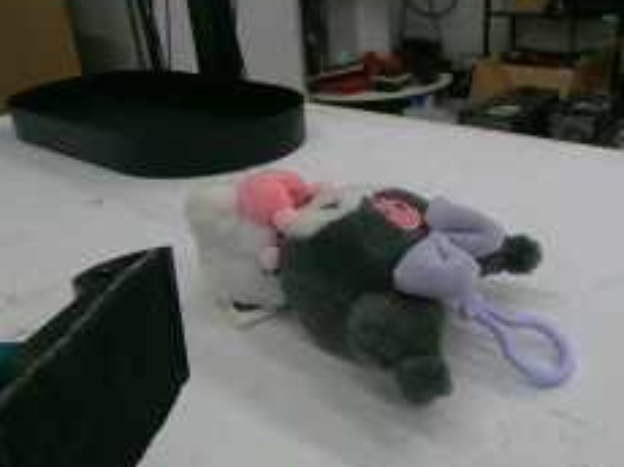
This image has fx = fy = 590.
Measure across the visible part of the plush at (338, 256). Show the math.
Physical size ≈ 15.0 cm
Opposite edges: (199, 190), (571, 368)
Apparent size = √((571 − 199)² + (368 − 190)²) = 412 px
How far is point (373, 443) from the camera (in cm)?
17.8
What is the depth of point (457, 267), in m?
0.18
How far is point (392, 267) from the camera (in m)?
0.19
